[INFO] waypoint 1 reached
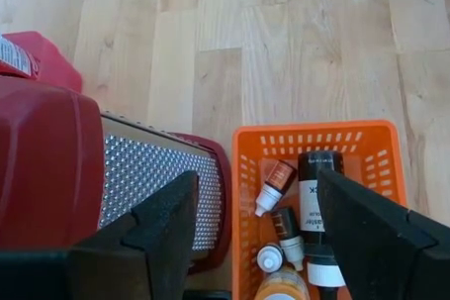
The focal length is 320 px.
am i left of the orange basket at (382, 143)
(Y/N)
Y
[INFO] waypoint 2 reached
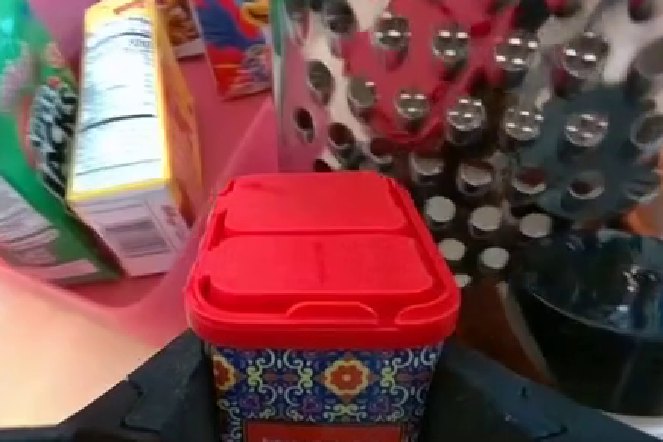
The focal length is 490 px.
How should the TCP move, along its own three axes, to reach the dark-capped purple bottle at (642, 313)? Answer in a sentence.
Along the gripper's own axes, the dark-capped purple bottle at (642, 313) is offset from the fingertips by 6.7 cm to the right, 0.9 cm up and 0.7 cm back.
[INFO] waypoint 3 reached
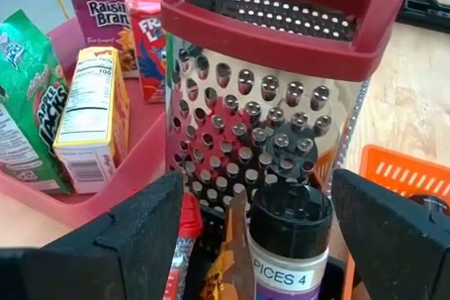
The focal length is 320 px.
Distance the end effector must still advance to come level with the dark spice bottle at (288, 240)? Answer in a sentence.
The forward distance from the fingertips along the approach axis to the dark spice bottle at (288, 240) is 3.5 cm.
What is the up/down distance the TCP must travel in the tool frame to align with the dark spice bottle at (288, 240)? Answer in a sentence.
In the eye-in-hand camera, the up/down gap between the gripper's aim and the dark spice bottle at (288, 240) is 5.4 cm down.
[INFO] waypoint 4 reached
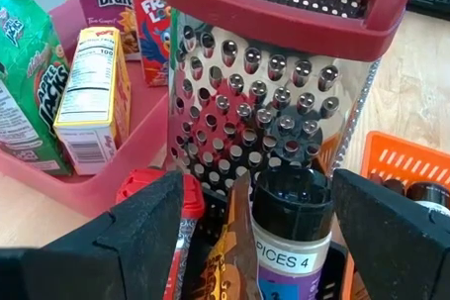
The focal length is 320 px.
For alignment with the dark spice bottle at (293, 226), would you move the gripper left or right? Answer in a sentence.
To center on the dark spice bottle at (293, 226), the arm must translate right.
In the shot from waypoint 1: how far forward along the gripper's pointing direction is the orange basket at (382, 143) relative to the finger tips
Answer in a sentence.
The approach depth from the fingertips to the orange basket at (382, 143) is about 11.3 cm.
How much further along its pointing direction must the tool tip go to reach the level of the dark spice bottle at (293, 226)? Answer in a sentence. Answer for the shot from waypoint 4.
Measured along the approach axis, the fingertips are short of the dark spice bottle at (293, 226) by 3.6 cm.
